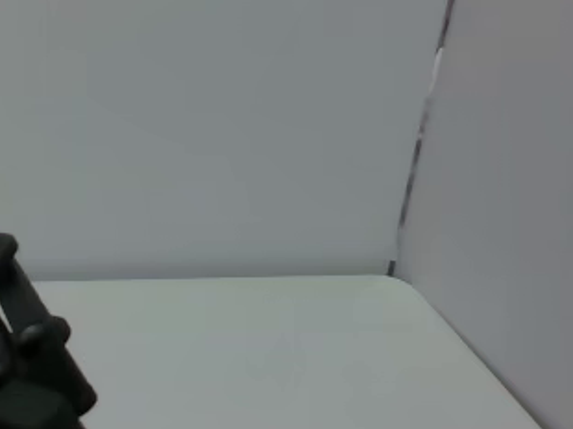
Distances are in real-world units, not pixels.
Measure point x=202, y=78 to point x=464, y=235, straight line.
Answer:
~21.9 cm
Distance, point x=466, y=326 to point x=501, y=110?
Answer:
~15.9 cm
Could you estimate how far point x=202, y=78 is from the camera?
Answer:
~77.2 cm
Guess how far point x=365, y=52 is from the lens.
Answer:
~80.6 cm
